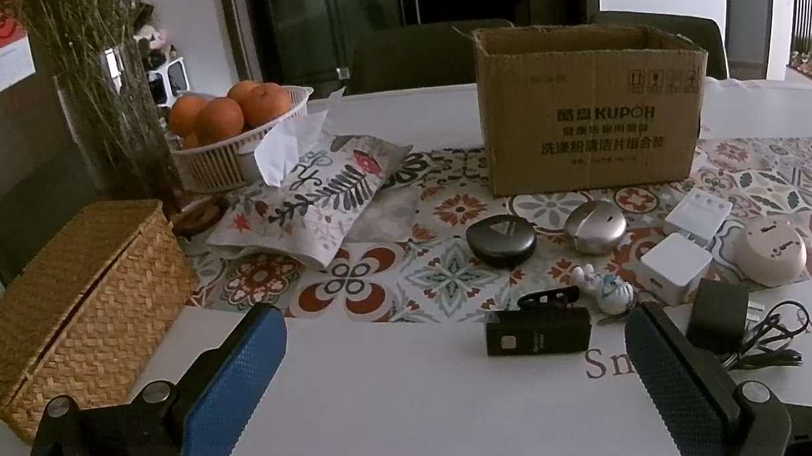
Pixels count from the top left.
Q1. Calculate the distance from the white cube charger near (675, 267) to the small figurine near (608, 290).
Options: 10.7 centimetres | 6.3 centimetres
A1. 6.3 centimetres

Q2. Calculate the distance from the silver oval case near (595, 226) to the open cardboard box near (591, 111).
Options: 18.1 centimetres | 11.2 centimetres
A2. 11.2 centimetres

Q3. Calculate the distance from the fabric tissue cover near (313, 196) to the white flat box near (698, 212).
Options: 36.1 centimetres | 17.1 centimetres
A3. 36.1 centimetres

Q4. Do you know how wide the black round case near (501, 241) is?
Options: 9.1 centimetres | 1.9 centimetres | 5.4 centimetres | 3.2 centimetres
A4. 5.4 centimetres

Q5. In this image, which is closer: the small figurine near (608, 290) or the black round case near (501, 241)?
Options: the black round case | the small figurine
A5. the small figurine

